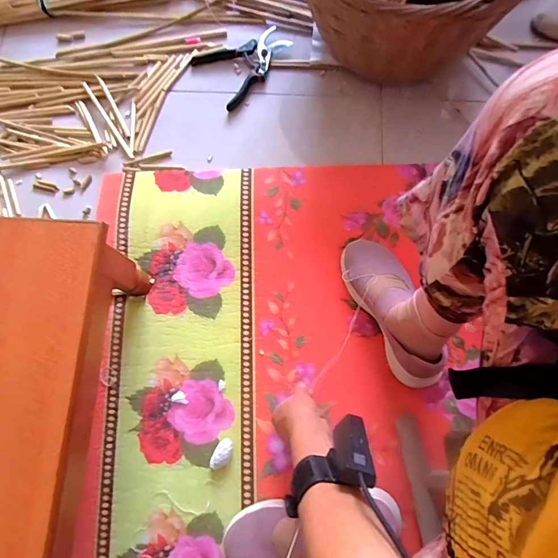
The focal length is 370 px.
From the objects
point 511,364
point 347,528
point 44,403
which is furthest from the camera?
point 44,403

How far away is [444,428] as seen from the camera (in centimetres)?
58.3

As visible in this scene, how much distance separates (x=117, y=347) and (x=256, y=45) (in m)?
0.62

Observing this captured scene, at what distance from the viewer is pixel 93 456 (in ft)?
1.91

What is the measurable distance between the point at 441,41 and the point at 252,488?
2.423 ft

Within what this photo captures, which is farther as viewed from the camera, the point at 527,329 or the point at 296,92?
the point at 296,92

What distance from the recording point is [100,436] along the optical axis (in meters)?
0.59

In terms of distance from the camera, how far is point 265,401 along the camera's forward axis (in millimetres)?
595

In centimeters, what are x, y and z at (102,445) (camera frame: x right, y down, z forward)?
(-27.9, 26.4, 58.5)

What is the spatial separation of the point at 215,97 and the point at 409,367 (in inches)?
23.70

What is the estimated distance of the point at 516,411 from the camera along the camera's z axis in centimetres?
30.6

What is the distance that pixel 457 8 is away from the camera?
48.3 cm

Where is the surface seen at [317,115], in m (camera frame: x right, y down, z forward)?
(0.078, -0.332, 0.753)

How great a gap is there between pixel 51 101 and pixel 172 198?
1.049ft

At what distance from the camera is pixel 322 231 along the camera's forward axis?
654mm

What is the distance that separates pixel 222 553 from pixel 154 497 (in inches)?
5.11

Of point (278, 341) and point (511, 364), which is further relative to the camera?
point (278, 341)

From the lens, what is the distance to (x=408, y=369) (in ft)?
1.83

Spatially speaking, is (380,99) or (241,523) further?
(380,99)

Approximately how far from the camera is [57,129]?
0.70 meters

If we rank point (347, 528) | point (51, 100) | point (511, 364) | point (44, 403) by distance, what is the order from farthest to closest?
1. point (51, 100)
2. point (44, 403)
3. point (511, 364)
4. point (347, 528)

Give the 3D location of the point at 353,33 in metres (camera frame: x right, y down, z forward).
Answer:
(0.115, -0.377, 0.567)

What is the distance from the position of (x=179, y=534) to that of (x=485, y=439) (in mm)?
479
